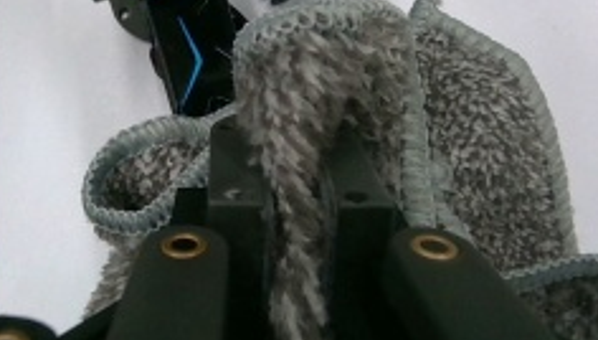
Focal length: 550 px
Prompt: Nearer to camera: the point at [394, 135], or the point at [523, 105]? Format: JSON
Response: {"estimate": "point at [394, 135]"}

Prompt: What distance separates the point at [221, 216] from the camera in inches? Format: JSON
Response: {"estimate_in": 3.0}

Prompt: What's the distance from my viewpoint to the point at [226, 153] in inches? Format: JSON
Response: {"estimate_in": 3.5}

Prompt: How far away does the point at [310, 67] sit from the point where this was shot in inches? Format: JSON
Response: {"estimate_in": 3.5}

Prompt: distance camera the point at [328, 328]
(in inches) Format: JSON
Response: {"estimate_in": 3.2}

